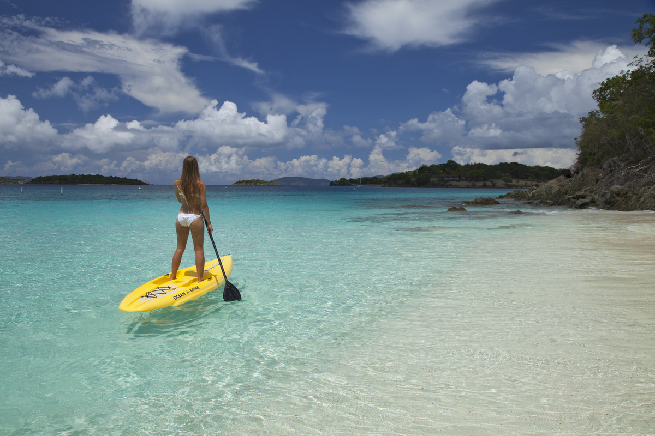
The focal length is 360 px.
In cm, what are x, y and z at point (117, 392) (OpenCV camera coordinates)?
(-185, 154, 314)

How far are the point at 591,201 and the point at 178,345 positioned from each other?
31466 mm

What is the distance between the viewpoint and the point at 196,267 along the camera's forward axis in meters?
5.84

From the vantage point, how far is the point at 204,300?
5.57 m

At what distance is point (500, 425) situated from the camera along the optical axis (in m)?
2.56

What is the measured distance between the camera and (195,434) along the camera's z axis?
2582mm

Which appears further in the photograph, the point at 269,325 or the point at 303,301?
the point at 303,301

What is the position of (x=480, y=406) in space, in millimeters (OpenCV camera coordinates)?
(1195, 1477, 2787)

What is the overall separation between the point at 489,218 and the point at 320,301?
16.7 metres

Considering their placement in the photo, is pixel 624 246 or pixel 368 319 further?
pixel 624 246

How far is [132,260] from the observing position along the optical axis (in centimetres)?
878

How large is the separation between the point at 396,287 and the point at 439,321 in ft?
5.76

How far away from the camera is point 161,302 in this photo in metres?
4.88

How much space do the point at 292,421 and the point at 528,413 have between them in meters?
1.78

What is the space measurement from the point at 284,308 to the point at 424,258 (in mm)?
4672

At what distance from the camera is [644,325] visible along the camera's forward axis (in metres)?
4.24

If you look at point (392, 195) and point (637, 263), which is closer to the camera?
point (637, 263)

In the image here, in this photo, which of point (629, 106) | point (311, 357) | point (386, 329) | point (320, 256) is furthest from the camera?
point (629, 106)

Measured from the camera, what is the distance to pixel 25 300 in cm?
577

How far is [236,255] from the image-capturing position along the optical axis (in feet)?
31.3

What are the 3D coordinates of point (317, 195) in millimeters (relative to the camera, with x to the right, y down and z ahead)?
(-2075, -4655, 73125)

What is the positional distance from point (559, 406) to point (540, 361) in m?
0.80

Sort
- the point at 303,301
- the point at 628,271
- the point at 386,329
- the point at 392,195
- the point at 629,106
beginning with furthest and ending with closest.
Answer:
the point at 392,195 > the point at 629,106 > the point at 628,271 > the point at 303,301 > the point at 386,329
